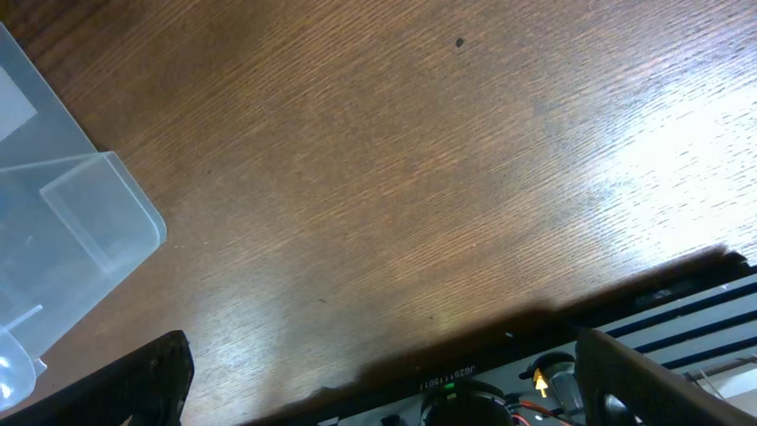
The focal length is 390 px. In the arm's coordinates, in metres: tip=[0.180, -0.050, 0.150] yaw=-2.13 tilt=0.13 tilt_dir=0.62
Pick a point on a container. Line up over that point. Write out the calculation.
Container: at (83, 226)
Going straight down, the gripper lands at: (407, 173)
Error right in the picture ~ -0.243 m
Error up in the picture ~ -0.052 m
Picture right, in the arm's axes = (cos(yaw), sin(yaw)) = (cos(-2.13), sin(-2.13)) = (-0.531, -0.848)
Picture up, in the arm's axes = (-sin(yaw), cos(yaw)) = (0.848, -0.531)
Move = error right * picture right + error up * picture up = -0.243 * (-0.531, -0.848) + (-0.052) * (0.848, -0.531) = (0.085, 0.234) m
Goal = tip + move = (0.180, -0.050) + (0.085, 0.234) = (0.265, 0.184) m
Distance to move = sqrt(0.085**2 + 0.234**2) = 0.249 m
Already lined up (within 0.02 m)? 0.249 >= 0.02, so no
